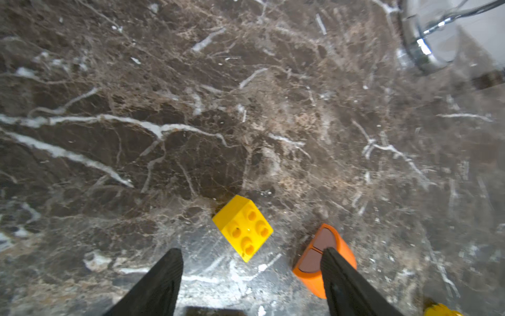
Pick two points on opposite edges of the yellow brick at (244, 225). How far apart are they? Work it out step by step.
Actual span ~ 3.1 cm
Opposite edges: (227, 240), (260, 213)
Span in the image = sqrt((260 - 227)**2 + (240 - 213)**2) = 43 px
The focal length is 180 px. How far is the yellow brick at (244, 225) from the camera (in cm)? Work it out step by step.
Depth = focal length * actual span / span in the image = 180 * 3.1 / 43 = 13.0 cm
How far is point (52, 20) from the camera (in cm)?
13.0
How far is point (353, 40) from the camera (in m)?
0.253
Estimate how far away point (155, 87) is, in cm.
15.2
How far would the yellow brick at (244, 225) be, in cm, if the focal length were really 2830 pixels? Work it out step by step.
Depth = focal length * actual span / span in the image = 2830 * 3.1 / 43 = 204.0 cm
